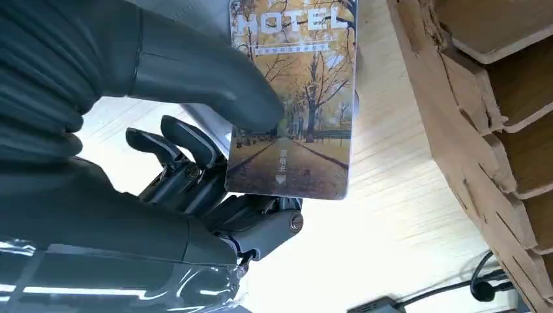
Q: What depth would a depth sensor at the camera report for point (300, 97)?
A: It's 12.3 cm away.
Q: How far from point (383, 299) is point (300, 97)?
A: About 37.3 cm.
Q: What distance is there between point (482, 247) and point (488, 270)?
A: Best guess: 4.7 cm.
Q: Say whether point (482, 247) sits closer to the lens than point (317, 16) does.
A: nope
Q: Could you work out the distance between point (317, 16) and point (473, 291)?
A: Somewhere around 39.8 cm.
